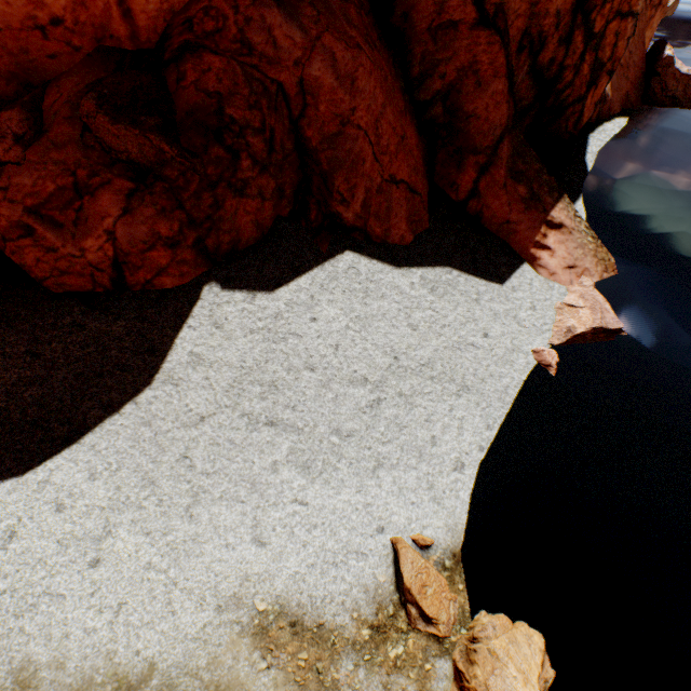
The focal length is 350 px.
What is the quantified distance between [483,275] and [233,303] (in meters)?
7.56

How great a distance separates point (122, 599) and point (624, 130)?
30.6 metres

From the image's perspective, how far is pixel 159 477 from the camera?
21.4 ft

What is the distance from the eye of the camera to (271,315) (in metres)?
8.24

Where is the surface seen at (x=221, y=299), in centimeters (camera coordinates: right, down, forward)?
(-293, -109, 818)

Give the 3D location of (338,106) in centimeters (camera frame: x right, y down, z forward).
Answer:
(-19, -637, 920)

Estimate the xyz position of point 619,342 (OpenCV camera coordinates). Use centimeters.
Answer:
(844, -8, 1065)

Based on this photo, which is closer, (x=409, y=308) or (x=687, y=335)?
(x=409, y=308)

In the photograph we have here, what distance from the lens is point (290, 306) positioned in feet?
27.6

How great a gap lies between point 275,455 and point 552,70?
19775mm

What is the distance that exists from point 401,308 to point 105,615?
837cm

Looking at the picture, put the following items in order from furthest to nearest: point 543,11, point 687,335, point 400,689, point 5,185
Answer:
point 543,11 > point 687,335 > point 5,185 > point 400,689

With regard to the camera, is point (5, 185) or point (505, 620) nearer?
point (505, 620)

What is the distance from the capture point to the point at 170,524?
6156mm

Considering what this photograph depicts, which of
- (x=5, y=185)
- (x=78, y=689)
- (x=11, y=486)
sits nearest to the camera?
(x=78, y=689)

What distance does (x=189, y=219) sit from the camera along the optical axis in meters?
7.84

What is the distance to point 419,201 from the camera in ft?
35.1

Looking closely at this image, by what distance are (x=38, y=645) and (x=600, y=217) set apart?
20.8 m

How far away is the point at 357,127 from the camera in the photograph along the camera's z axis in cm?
935

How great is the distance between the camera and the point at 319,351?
8172 mm

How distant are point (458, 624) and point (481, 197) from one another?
11.8 meters

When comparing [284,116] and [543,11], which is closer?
[284,116]

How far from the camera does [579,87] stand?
53.7 feet
